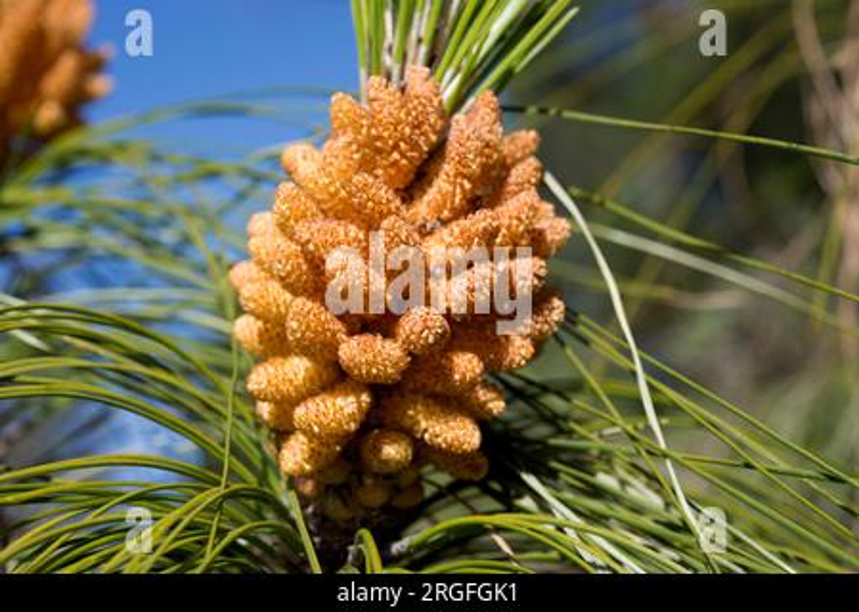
Question: open gripper how much for the male pine cone at (391, 358)?
Answer: About 0.062 m, judging by the image.

